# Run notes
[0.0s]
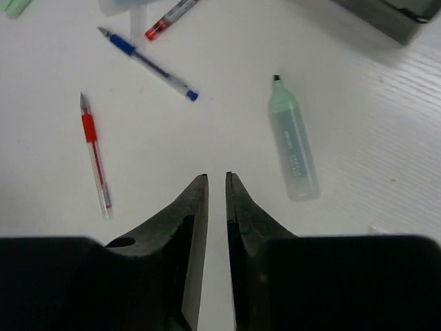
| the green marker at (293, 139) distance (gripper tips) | 11.8cm. |
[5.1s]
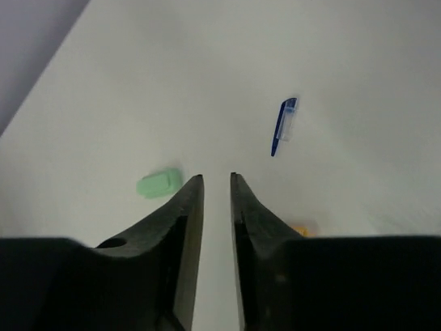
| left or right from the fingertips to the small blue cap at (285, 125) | Right. |
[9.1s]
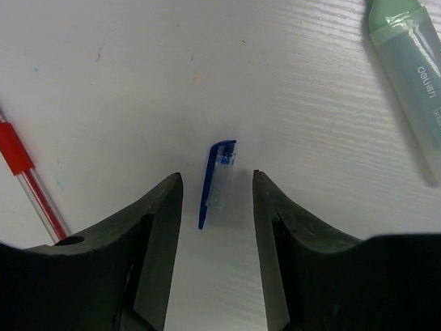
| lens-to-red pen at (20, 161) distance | 17.5cm. |
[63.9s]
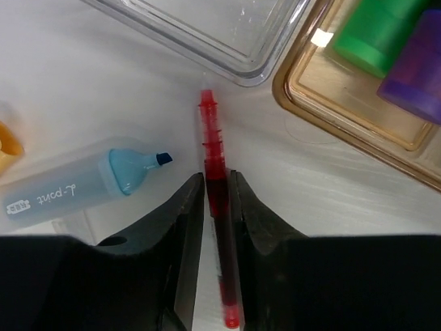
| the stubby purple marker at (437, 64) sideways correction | 7.7cm right. |
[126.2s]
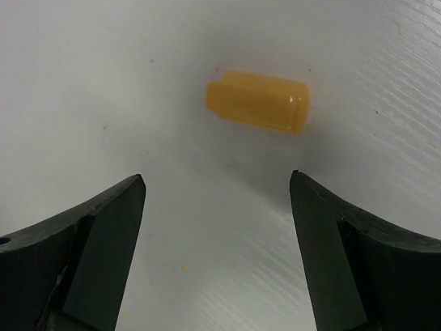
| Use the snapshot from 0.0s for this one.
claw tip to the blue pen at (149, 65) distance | 19.7cm. |
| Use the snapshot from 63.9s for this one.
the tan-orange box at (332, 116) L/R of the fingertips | Right. |
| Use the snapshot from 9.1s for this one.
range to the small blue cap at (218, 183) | 16.5cm. |
